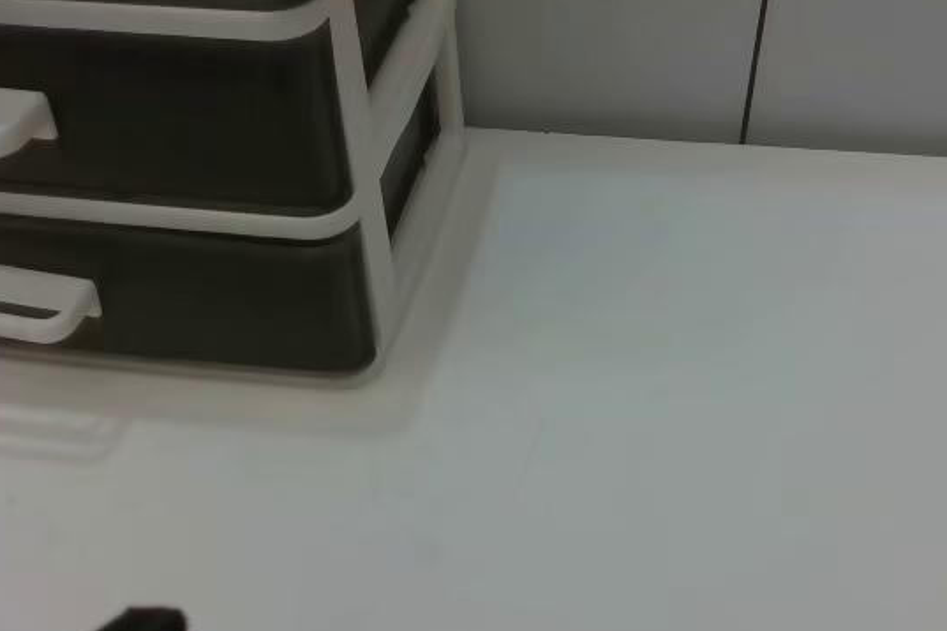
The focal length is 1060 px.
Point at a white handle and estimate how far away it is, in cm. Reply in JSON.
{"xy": [64, 295], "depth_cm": 47.6}
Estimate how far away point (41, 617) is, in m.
0.421
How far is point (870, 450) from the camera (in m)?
0.478
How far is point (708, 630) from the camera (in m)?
0.415
